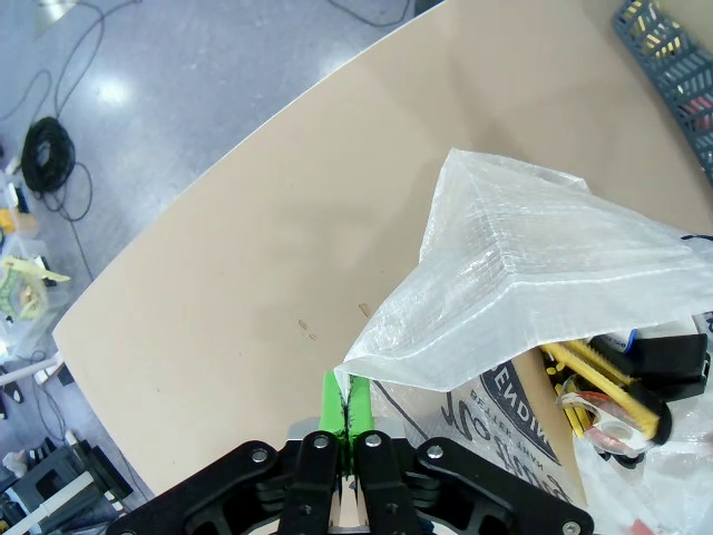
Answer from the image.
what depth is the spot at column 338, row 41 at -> The depth is 1136 mm.
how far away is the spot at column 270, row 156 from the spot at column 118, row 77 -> 1445 mm or so.
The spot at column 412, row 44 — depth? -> About 313 mm.
